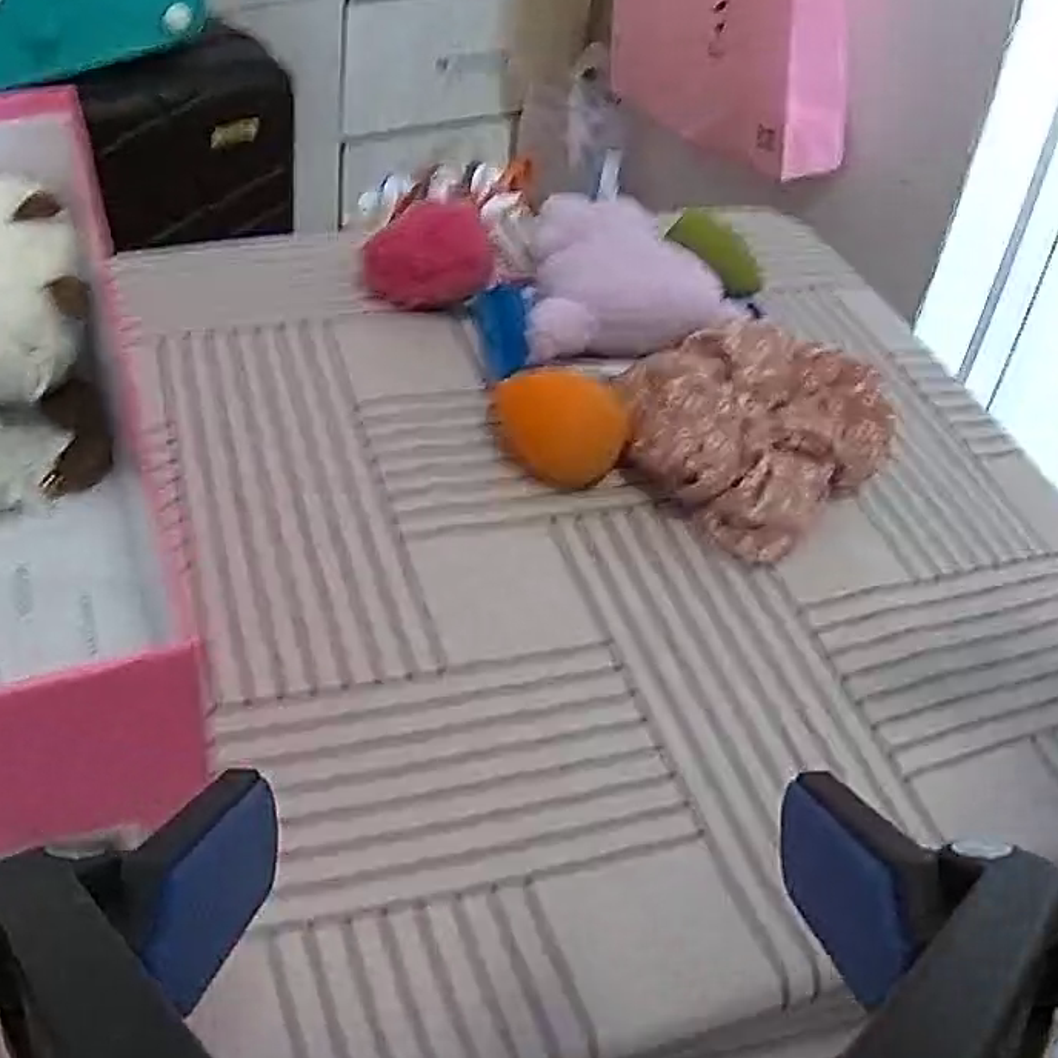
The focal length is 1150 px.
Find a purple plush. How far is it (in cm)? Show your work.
Position in the image: (615, 286)
Opposite edges: (531, 279), (719, 276)
Size in pixels = sqrt((719 - 531)^2 + (279 - 276)^2) = 188 px
Real size ≈ 7.9 cm
Depth = focal length * real size / size in pixels = 1150 * 7.9 / 188 = 48.3 cm
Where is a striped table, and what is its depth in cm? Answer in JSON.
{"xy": [511, 655], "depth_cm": 36.2}
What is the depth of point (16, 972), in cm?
8.0
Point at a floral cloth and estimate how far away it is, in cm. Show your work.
Position in the image: (763, 455)
Opposite edges: (678, 343), (827, 505)
Size in pixels = sqrt((827 - 678)^2 + (505 - 343)^2) = 220 px
Real size ≈ 8.3 cm
Depth = focal length * real size / size in pixels = 1150 * 8.3 / 220 = 43.4 cm
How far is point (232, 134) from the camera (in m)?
1.02
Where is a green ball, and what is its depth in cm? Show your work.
Position in the image: (709, 245)
Opposite edges: (679, 214), (760, 291)
Size in pixels = sqrt((760 - 679)^2 + (291 - 214)^2) = 112 px
Real size ≈ 5.1 cm
Depth = focal length * real size / size in pixels = 1150 * 5.1 / 112 = 52.4 cm
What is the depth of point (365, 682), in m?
0.35
